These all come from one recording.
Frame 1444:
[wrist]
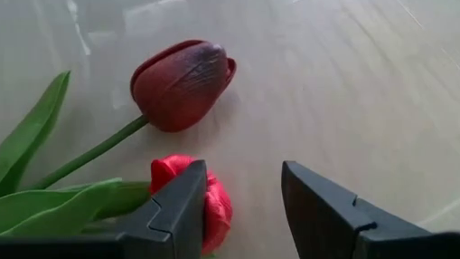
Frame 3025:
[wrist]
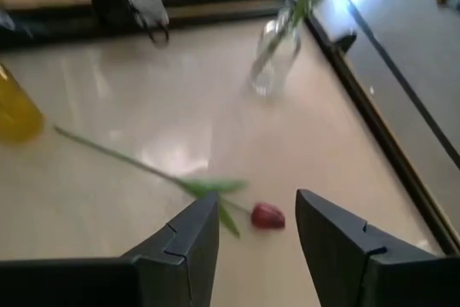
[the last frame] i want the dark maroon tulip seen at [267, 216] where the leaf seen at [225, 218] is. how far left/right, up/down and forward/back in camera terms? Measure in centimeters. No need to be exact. 6 cm to the left, 1 cm down and 1 cm forward
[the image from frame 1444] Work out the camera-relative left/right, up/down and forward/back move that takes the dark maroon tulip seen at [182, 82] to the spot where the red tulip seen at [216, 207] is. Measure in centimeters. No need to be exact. 1 cm to the right, 4 cm down and 2 cm back
